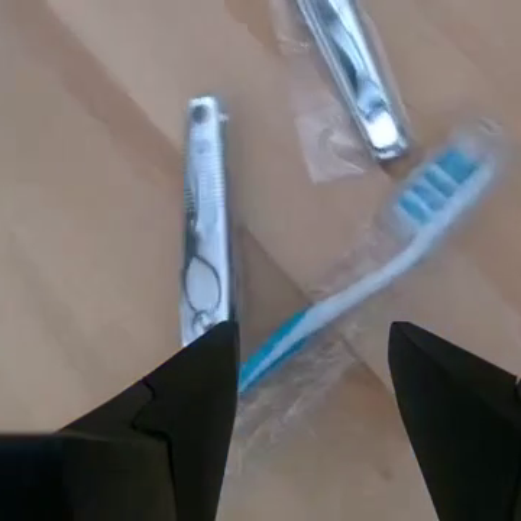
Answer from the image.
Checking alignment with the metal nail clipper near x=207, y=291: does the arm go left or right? Left.
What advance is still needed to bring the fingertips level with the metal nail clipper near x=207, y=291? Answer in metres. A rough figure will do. 0.03 metres.
